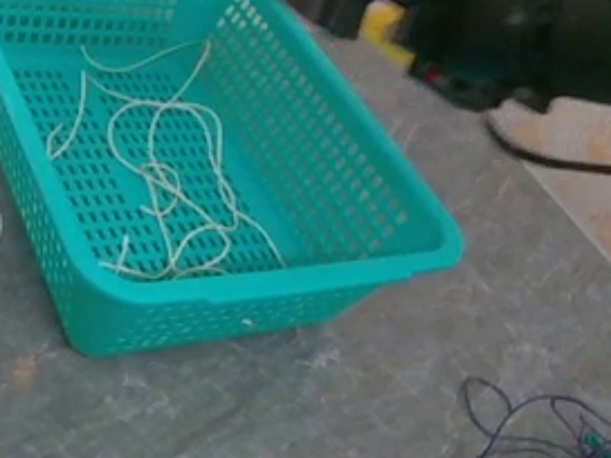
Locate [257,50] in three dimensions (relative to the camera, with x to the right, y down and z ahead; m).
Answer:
(-0.039, -0.139, 0.688)

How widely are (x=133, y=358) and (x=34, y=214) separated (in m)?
0.10

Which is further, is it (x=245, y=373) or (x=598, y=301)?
(x=598, y=301)

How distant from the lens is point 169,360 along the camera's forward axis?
1.745 ft

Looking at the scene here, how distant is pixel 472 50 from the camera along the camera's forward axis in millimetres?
404

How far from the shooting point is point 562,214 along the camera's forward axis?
0.86 meters

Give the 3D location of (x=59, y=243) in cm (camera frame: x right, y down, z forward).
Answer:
(-11.9, 0.7, 41.6)

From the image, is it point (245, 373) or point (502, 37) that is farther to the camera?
point (245, 373)

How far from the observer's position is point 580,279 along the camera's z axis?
0.80 m

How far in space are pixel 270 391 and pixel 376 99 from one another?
1.300ft

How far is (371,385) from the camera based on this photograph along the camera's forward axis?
0.60 meters

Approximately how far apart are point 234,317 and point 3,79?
19.1 centimetres

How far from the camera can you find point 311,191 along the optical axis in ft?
2.11

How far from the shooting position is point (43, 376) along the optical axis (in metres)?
0.48

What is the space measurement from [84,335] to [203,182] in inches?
7.87

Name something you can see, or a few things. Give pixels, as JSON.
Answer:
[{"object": "teal basket", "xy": [266, 310]}]

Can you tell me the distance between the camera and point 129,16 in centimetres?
70.7
